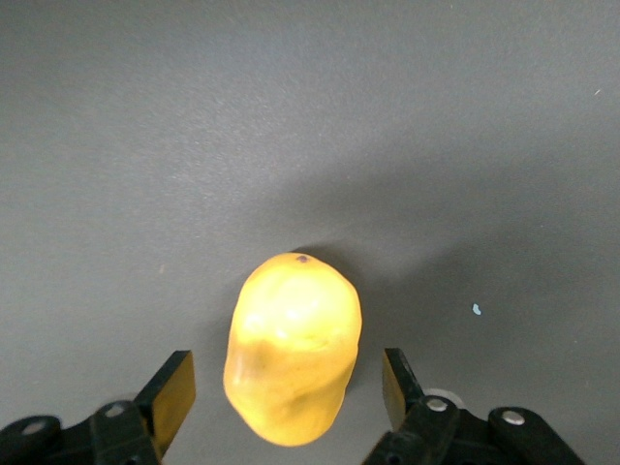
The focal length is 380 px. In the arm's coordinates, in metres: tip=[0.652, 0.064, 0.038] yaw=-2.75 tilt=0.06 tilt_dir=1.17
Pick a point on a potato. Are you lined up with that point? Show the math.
Potato: at (294, 339)
Where the gripper would land: (289, 378)
Error right in the image ~ 0.003 m
Error up in the image ~ 0.021 m
Image right, in the arm's axes = (cos(yaw), sin(yaw)) = (cos(-2.75), sin(-2.75)) = (-0.924, -0.382)
Image up, in the arm's axes = (-sin(yaw), cos(yaw)) = (0.382, -0.924)
Move = error right * image right + error up * image up = 0.003 * (-0.924, -0.382) + 0.021 * (0.382, -0.924) = (0.005, -0.021) m
New position = tip + move = (0.652, 0.064) + (0.005, -0.021) = (0.657, 0.043) m
Length of the move = sqrt(0.005**2 + (-0.021)**2) = 0.022 m
Lined up (within 0.02 m)? 0.022 >= 0.02, so no
